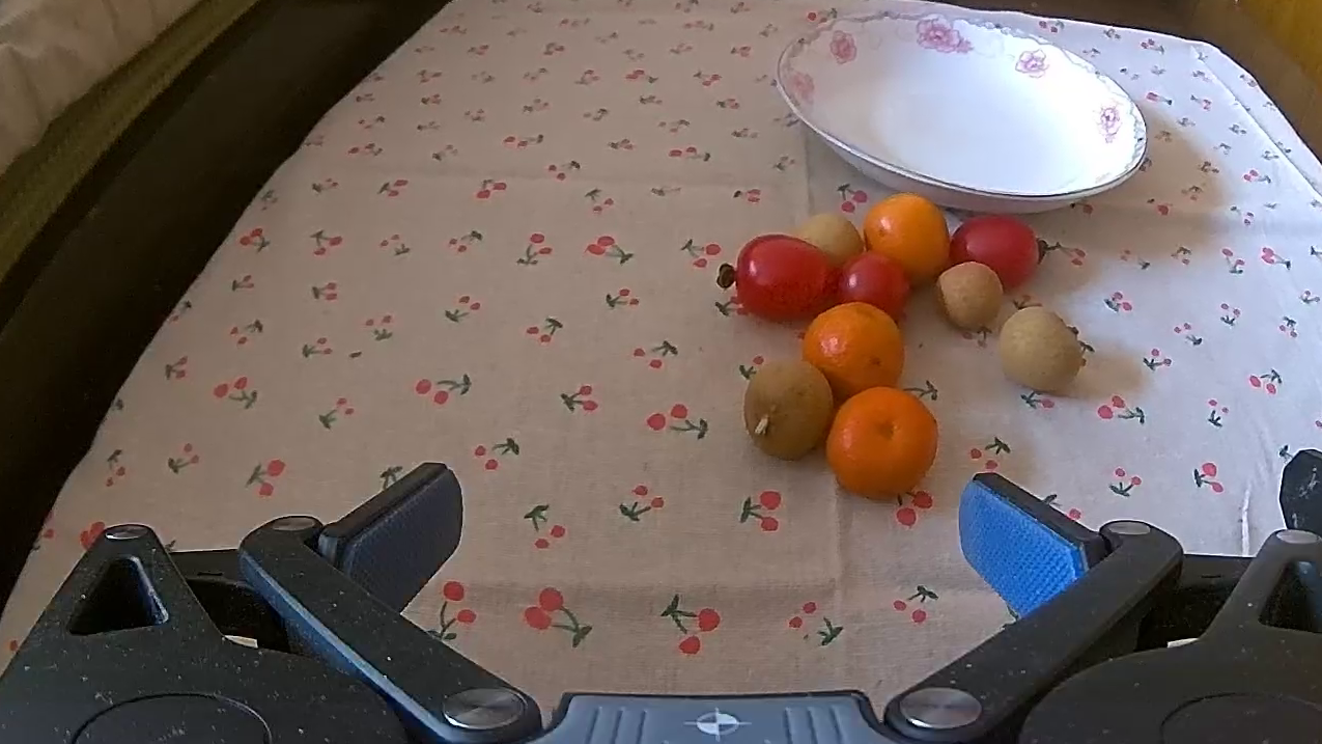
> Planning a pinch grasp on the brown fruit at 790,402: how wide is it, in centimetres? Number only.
2.7
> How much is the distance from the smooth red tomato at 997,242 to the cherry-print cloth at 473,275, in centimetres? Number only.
20.5
